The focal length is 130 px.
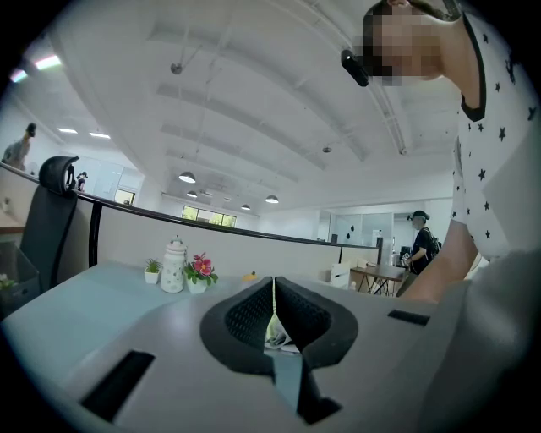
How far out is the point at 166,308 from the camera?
0.250 m

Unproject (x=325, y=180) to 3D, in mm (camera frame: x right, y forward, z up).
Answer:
(1972, 4313, 1217)

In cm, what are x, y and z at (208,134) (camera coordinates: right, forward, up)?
(-186.2, 321.6, 239.3)

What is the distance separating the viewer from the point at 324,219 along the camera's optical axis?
531.2 cm

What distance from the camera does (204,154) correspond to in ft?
13.068

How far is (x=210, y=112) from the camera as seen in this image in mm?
2458

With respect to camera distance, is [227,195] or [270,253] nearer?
[270,253]

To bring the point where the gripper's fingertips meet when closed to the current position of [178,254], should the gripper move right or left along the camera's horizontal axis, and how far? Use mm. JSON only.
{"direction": "left", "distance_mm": 318}

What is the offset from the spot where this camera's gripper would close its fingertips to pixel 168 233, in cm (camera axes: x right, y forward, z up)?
(-46.7, 37.1, -3.4)

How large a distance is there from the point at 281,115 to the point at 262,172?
2.659 metres

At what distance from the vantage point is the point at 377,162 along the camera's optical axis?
280.9 centimetres

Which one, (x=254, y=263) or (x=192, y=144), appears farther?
(x=192, y=144)

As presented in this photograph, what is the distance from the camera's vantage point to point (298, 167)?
4516mm

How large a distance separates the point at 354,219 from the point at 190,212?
7111 mm

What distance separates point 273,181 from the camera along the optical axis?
18.345ft

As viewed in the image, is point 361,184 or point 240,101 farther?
point 361,184

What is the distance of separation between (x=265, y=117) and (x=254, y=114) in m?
0.267

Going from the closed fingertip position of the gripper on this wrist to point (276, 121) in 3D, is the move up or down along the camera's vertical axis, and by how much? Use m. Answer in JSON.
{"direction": "up", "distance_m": 2.295}

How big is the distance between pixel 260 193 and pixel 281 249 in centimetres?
573.2

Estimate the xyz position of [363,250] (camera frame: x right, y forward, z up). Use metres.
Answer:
(1.318, 1.547, -0.518)

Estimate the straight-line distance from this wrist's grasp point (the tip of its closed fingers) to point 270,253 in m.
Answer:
0.668

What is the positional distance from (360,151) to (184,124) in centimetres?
493.5

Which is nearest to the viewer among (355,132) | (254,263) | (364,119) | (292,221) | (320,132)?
(254,263)

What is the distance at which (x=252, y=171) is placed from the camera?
494.2cm

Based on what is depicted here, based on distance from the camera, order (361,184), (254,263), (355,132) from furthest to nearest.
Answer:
(361,184), (355,132), (254,263)

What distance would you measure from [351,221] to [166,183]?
27.174ft

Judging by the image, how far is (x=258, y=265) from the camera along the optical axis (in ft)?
2.311
